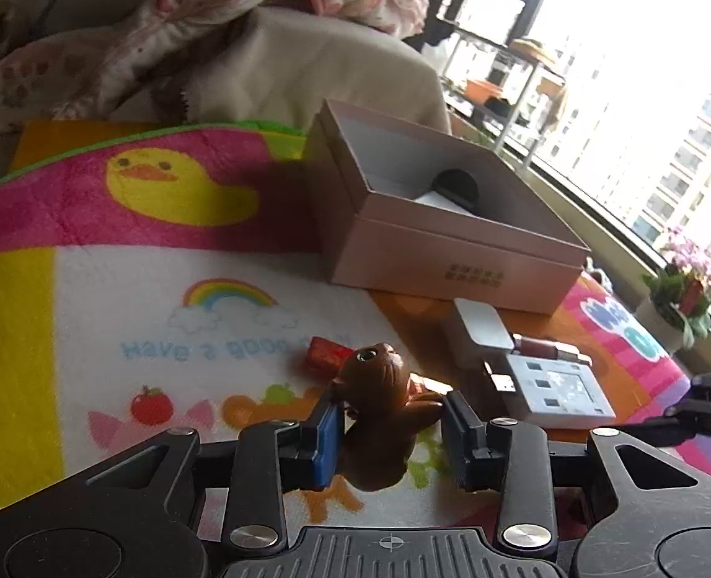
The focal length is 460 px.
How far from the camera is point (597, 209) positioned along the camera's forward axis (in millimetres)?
2132

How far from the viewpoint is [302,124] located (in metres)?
0.524

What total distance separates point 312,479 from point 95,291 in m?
0.179

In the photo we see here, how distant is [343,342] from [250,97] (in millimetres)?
334

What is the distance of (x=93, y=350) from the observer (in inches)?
7.48

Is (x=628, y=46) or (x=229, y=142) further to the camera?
(x=628, y=46)

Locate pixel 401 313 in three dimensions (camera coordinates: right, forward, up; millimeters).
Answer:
(30, 304, -16)

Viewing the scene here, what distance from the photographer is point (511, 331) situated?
333 millimetres

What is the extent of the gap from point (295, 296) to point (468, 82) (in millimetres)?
2505

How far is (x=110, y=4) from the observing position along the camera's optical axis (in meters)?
0.757

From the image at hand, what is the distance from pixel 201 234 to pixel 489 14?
3147 millimetres

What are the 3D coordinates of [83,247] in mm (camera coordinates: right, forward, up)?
(-159, 238, 24)

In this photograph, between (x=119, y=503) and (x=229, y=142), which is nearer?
(x=119, y=503)

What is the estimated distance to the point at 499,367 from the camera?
272 millimetres

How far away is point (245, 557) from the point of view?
0.061 meters

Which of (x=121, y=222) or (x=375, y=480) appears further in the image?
(x=121, y=222)

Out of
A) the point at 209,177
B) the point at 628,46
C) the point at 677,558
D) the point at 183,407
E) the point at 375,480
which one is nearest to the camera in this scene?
the point at 677,558

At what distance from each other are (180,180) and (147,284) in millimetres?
135

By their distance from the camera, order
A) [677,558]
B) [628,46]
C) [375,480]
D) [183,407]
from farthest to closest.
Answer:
[628,46], [183,407], [375,480], [677,558]

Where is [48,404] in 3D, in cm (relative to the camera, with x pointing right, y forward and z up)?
(-13.1, 16.0, -4.8)

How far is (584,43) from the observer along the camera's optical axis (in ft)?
7.181

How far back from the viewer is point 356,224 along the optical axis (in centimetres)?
27.8

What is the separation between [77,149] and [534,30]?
282.8 cm
